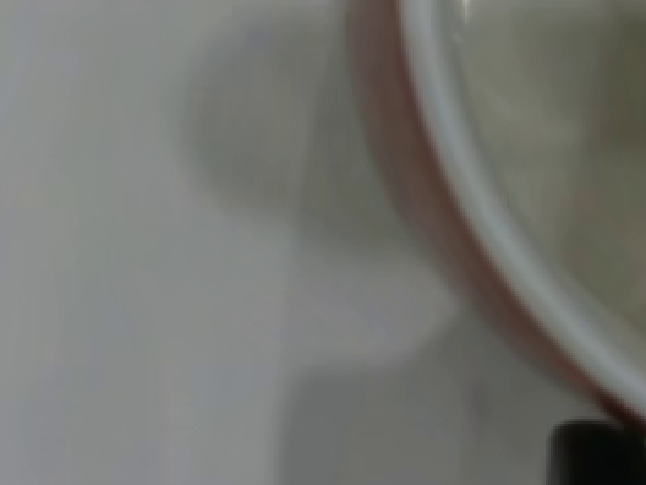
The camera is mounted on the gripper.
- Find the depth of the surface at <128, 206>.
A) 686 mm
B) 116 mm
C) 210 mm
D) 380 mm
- C
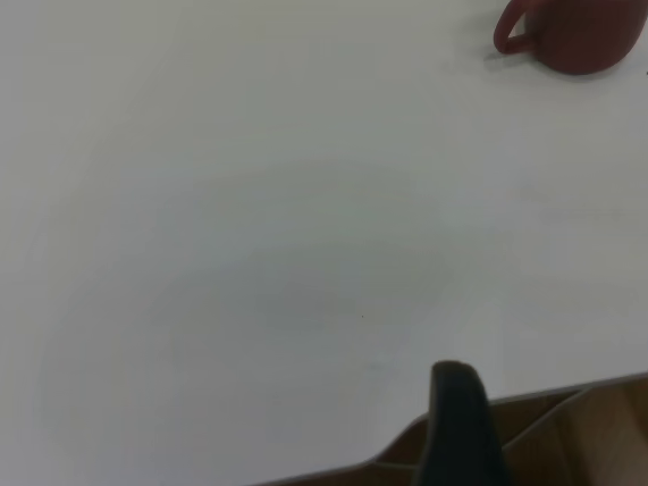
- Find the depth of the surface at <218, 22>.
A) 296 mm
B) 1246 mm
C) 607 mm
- C
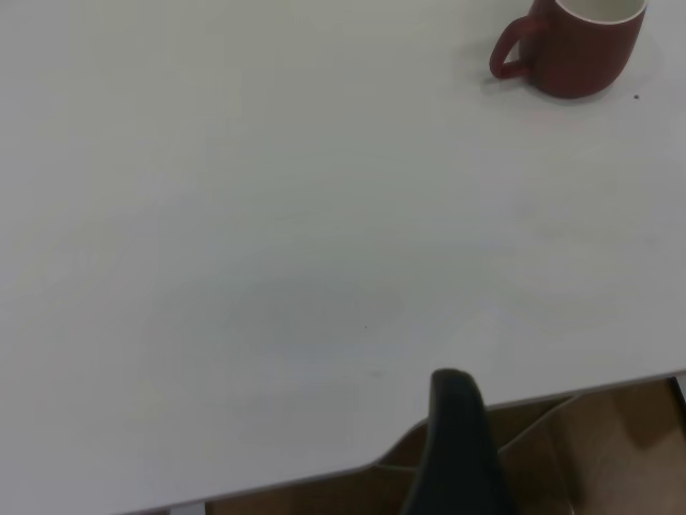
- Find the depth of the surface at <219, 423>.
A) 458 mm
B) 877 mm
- A
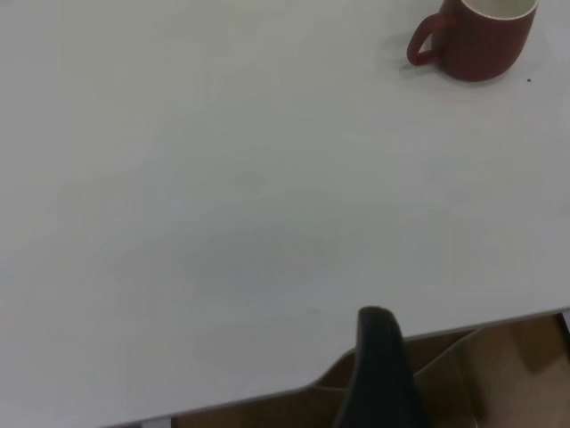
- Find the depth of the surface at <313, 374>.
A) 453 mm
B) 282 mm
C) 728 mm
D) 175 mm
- A
